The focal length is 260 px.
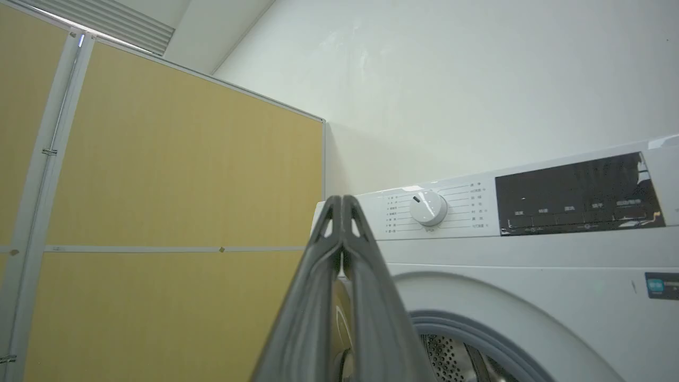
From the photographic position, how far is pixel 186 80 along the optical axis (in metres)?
0.996

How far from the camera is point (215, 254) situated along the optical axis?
3.212 ft

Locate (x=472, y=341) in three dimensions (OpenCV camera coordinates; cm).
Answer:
(18.6, 20.9, 35.1)

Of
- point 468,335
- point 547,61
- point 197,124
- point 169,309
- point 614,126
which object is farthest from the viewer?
point 197,124

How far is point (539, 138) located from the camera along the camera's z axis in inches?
28.64

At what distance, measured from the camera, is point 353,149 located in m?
1.245

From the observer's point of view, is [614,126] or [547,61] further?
[547,61]

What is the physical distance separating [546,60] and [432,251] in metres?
0.742

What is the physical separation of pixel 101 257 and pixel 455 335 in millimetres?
967

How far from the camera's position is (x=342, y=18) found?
141.9cm

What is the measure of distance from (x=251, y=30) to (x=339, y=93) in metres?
1.311

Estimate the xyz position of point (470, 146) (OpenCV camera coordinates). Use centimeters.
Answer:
(44.7, -14.6, 87.0)

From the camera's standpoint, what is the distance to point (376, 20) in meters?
1.240

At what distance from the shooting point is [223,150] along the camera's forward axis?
1053 mm

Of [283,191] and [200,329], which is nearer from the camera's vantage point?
[200,329]

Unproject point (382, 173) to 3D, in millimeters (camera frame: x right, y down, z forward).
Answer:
(192, -67, 1115)

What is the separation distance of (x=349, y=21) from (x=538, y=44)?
3.112 ft

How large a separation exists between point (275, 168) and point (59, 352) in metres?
0.904

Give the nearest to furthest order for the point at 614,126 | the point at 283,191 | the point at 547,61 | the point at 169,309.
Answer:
the point at 614,126 < the point at 547,61 < the point at 169,309 < the point at 283,191

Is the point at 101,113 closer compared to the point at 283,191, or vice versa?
the point at 101,113

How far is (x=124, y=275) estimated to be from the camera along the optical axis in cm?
79.1

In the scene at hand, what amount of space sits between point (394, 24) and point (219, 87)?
32.34 inches

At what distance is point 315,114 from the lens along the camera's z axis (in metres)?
1.474
